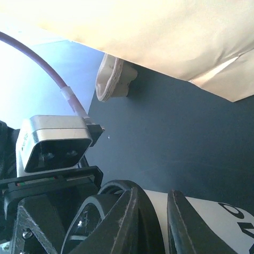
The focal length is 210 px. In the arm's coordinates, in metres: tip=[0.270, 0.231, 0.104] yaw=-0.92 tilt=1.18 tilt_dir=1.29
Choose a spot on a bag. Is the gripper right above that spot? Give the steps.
Bag: at (192, 37)
Spot straight below the gripper: (154, 201)
Gap right in the picture ~ 0.028 m
Gap up in the picture ~ 0.078 m
Picture right, in the arm's axes = (cos(yaw), sin(yaw)) = (cos(-0.92), sin(-0.92)) = (0.606, -0.796)
Picture up, in the arm's axes = (-sin(yaw), cos(yaw)) = (0.796, 0.606)
Move = gap right * picture right + gap up * picture up = 0.028 * (0.606, -0.796) + 0.078 * (0.796, 0.606) = (0.079, 0.025) m
New position = tip + move = (0.270, 0.231) + (0.079, 0.025) = (0.349, 0.256) m
Distance to move = sqrt(0.079**2 + 0.025**2) = 0.083 m
Lined up (within 0.02 m)? 0.083 >= 0.02, so no
